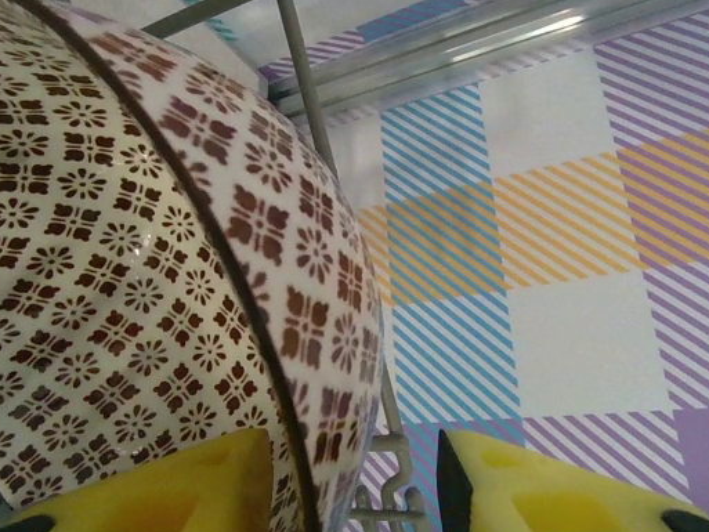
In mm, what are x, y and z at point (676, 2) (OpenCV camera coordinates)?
(227, -186, 377)

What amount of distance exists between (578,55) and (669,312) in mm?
203

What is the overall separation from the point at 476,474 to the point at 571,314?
31.8cm

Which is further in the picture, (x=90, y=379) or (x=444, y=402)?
(x=444, y=402)

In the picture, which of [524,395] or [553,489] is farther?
[524,395]

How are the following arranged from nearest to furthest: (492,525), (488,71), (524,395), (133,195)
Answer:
(492,525)
(133,195)
(524,395)
(488,71)

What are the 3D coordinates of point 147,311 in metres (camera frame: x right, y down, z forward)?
(-0.063, 0.014, 0.165)

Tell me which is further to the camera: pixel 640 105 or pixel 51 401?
pixel 640 105

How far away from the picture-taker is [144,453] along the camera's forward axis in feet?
0.52

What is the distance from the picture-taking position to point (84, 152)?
14.5 cm

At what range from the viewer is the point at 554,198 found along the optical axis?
1.278 ft

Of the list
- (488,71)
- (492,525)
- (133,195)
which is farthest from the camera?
(488,71)

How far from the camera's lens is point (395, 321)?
41.9cm

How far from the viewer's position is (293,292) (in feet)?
0.21

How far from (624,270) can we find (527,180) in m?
0.09

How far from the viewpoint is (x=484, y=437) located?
0.09m

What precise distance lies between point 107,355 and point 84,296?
0.064 ft

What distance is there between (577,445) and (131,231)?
0.986 feet

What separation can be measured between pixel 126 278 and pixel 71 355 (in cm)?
3.1

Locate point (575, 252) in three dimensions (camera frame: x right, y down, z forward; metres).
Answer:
(0.152, -0.010, 0.373)

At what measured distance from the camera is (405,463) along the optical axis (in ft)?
0.60

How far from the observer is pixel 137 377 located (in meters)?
0.17

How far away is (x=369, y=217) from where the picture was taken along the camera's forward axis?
0.46m
